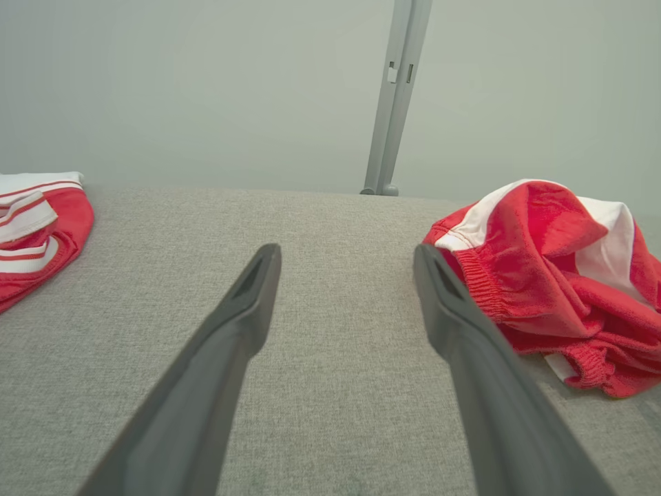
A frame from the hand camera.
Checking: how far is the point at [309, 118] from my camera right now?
The depth is 673 mm.
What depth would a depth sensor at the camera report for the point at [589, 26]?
633 mm.
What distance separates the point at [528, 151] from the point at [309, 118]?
524 mm or so.
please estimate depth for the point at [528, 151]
The depth is 779 mm.
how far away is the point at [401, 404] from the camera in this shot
Roughly 201 mm.
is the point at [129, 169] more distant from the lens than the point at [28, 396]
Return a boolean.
True
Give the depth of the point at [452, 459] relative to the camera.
Close to 180 mm.
